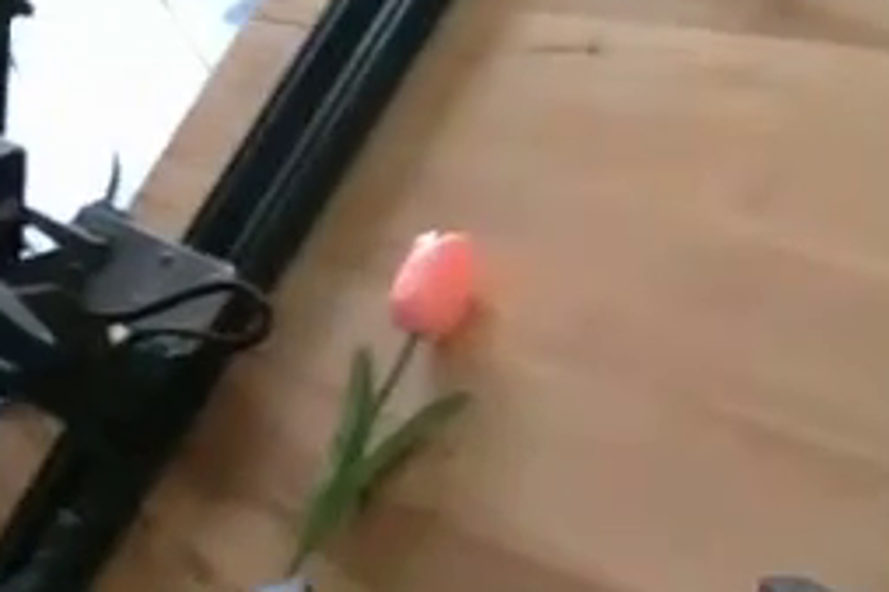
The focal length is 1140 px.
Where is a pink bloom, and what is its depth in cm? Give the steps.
Position in the image: (435, 285)
Edges: (432, 232), (432, 341)
Size in pixels = 341 - 232 = 109 px
True size: about 4.7 cm
Depth = focal length * true size / size in pixels = 1140 * 4.7 / 109 = 49.2 cm
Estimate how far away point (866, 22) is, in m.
0.440
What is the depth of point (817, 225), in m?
0.415
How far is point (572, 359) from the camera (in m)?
0.458
